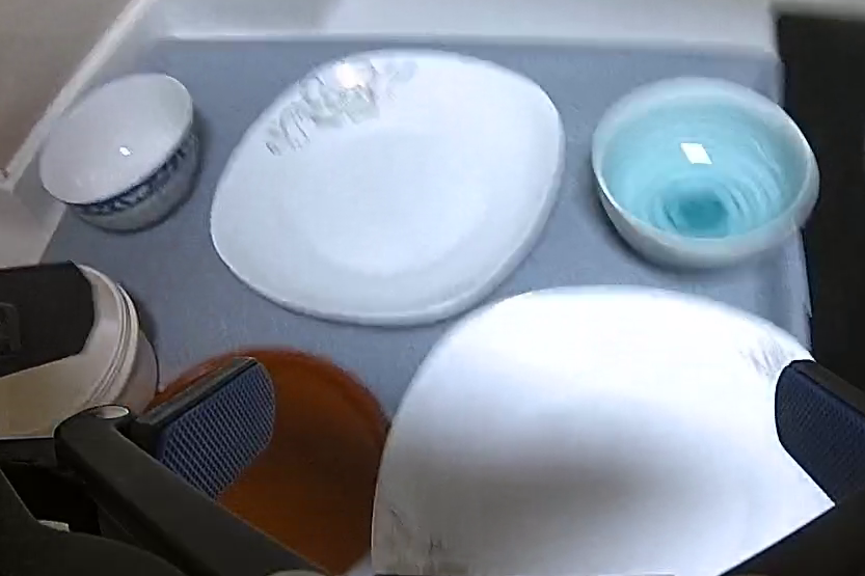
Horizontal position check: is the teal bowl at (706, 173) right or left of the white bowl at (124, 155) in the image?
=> right
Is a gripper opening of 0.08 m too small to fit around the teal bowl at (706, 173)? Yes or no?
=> Yes
